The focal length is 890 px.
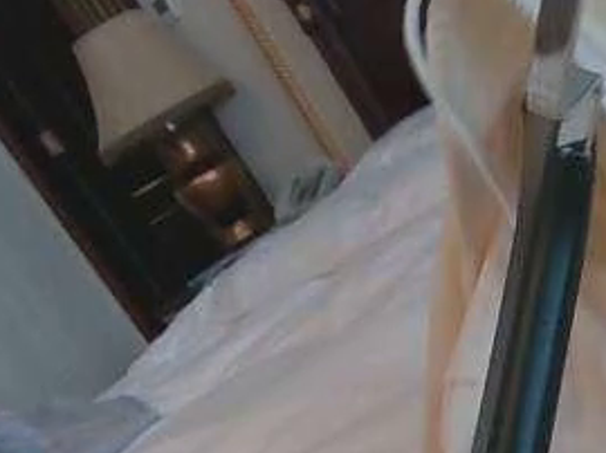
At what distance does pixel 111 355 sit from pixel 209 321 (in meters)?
2.299

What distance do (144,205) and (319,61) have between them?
4.892 feet

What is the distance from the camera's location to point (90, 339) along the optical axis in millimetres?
3774

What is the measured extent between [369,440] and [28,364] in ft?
10.733

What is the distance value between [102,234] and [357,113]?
1.689 meters

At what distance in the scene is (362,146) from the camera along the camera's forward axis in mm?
2608

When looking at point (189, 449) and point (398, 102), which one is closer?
point (189, 449)

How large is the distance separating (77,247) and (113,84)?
1.406 m

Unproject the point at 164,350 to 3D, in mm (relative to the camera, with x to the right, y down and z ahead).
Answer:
(-252, 235, 1688)

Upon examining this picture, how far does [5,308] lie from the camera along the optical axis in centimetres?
362.6

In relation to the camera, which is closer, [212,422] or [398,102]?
[212,422]

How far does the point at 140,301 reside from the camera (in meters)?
3.840

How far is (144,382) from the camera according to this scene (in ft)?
4.757

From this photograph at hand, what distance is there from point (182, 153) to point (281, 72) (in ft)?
1.231

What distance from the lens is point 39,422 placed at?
1.059 meters

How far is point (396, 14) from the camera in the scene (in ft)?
7.488

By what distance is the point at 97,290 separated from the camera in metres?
3.867

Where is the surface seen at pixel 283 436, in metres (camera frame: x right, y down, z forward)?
(-0.014, 0.153, 0.641)

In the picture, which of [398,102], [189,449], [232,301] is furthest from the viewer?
[398,102]

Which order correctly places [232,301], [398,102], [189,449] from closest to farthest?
[189,449] < [232,301] < [398,102]

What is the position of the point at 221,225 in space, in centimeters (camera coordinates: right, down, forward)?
(-23.7, 0.3, 274.8)

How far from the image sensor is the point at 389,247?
40.28 inches
